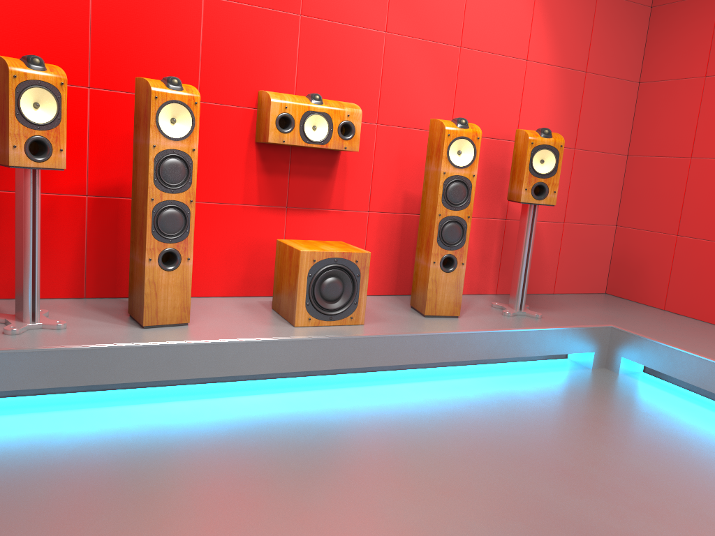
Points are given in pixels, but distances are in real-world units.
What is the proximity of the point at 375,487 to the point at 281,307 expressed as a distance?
4.04 ft

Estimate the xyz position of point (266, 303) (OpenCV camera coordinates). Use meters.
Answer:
(-0.48, 0.19, 3.28)

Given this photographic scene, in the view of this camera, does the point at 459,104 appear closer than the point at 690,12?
Yes

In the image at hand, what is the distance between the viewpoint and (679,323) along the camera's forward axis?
3738 millimetres

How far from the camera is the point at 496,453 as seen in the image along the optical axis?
231cm

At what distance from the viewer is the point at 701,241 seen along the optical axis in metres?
3.87

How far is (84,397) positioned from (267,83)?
1.76 meters

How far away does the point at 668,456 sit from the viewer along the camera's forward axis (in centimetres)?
244

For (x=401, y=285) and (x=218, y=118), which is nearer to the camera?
(x=218, y=118)

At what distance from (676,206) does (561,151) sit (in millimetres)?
1186

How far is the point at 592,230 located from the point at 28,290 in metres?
3.55

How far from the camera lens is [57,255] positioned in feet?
9.64

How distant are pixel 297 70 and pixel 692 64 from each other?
255 centimetres

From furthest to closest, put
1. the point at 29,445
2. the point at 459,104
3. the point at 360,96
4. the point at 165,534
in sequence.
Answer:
the point at 459,104 > the point at 360,96 > the point at 29,445 > the point at 165,534

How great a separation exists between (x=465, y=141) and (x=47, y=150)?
1922mm

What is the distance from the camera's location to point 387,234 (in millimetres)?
3676

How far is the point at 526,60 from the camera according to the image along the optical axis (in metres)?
3.87

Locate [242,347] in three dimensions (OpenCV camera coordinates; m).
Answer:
(-0.48, 0.33, 2.58)

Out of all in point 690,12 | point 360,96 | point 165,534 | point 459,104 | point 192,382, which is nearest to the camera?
point 165,534

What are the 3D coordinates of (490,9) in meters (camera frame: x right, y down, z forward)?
(0.79, -1.54, 3.68)

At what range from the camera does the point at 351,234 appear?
141 inches

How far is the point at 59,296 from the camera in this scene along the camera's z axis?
2.97m

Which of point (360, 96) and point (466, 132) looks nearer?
point (466, 132)
